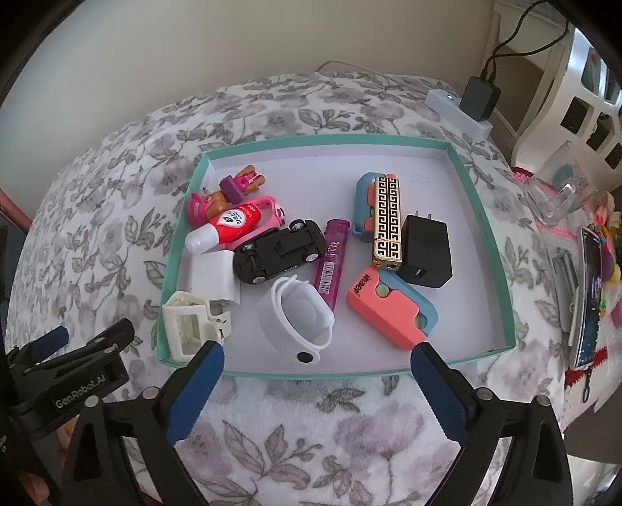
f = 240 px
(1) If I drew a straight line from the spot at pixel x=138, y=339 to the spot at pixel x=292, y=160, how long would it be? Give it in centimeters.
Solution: The spot at pixel x=138, y=339 and the spot at pixel x=292, y=160 are 26.1 cm apart.
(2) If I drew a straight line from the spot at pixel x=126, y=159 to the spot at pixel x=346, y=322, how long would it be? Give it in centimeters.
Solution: The spot at pixel x=126, y=159 and the spot at pixel x=346, y=322 are 48.1 cm apart.
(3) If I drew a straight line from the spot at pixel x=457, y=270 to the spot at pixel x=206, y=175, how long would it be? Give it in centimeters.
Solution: The spot at pixel x=457, y=270 and the spot at pixel x=206, y=175 are 28.6 cm apart.
